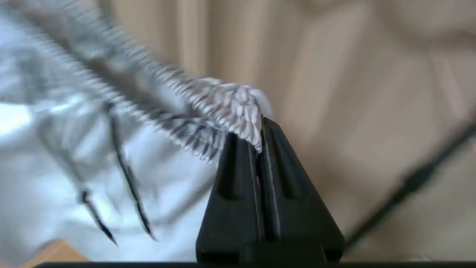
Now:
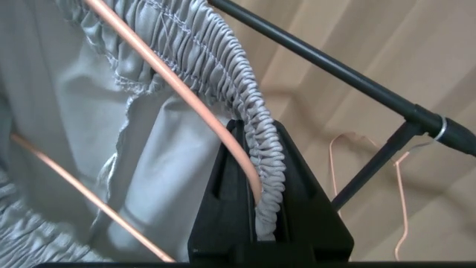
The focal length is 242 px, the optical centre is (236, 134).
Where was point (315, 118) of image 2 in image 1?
[397, 19]
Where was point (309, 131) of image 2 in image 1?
[389, 40]
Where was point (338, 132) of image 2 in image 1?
[436, 29]
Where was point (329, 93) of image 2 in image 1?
out of view
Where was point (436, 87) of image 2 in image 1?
out of view
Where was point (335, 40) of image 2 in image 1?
out of view
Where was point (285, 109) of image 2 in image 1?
[349, 19]
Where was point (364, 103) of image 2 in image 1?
out of view
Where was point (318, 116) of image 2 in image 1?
[401, 14]
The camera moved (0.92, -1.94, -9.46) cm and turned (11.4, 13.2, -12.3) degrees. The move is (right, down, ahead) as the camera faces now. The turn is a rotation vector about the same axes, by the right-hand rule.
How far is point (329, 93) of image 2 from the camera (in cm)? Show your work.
Match in image 1: out of view, so can't triangulate
Depth ≈ 57.6 cm
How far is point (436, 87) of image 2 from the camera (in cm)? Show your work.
Match in image 1: out of view, so can't triangulate
Depth ≈ 45.5 cm
